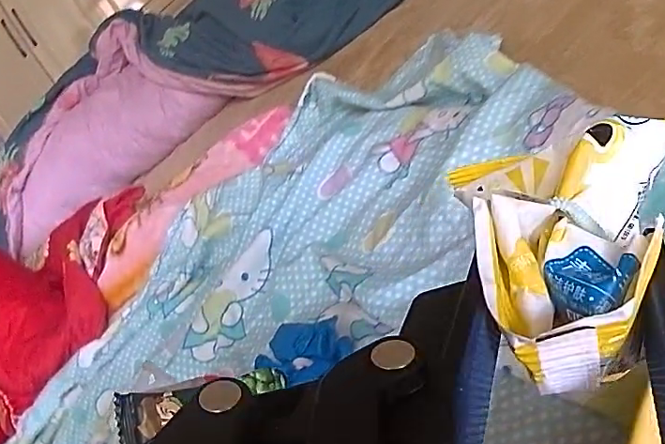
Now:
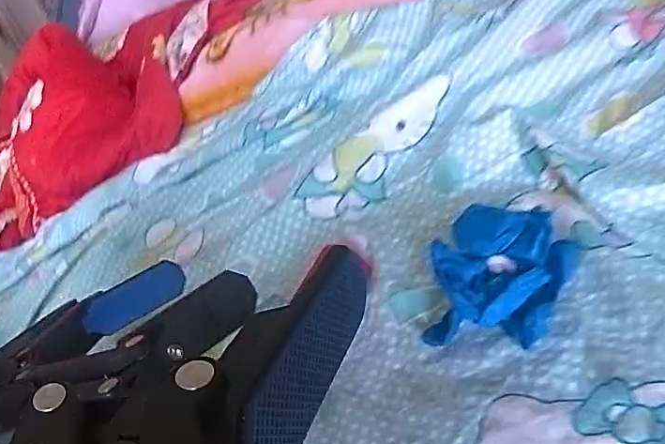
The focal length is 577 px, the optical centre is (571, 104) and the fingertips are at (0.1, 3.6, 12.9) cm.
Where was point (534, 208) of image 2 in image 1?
[329, 318]
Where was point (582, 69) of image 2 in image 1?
[361, 199]
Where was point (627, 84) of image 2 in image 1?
[390, 204]
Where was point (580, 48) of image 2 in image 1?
[357, 182]
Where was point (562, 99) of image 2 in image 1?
[349, 228]
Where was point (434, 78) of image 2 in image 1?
[261, 233]
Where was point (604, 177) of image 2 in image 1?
[369, 283]
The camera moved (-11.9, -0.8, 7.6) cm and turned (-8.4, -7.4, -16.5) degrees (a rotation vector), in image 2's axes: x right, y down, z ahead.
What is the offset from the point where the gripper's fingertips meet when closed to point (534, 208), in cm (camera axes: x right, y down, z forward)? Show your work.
Same point in image 1: (329, 318)
Lens distortion: too large to triangulate
Estimated depth ≈ 27.2 cm
Right of the camera = (x − centre x) × depth ÷ focal length = (534 − 571) × 27.2 ÷ 577 = -1.7 cm
Down from the camera = (y − centre y) × depth ÷ focal length = (208 − 104) × 27.2 ÷ 577 = 4.9 cm
Offset = (right, down, depth) − fingertips = (-1.7, 4.9, 27.2) − (0.1, 3.6, 12.9) = (-1.8, 1.3, 14.3) cm
Would the fingertips close on that exact spot? no
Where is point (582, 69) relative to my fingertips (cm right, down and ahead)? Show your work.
Same point in image 1: (361, 199)
Lens distortion: too large to triangulate
Estimated depth ≈ 36.7 cm
Right of the camera = (x − centre x) × depth ÷ focal length = (582 − 571) × 36.7 ÷ 577 = 0.7 cm
Down from the camera = (y − centre y) × depth ÷ focal length = (69 − 104) × 36.7 ÷ 577 = -2.2 cm
Offset = (right, down, depth) − fingertips = (0.7, -2.2, 36.7) − (0.1, 3.6, 12.9) = (0.6, -5.8, 23.8) cm
Would the fingertips close on that exact spot? no
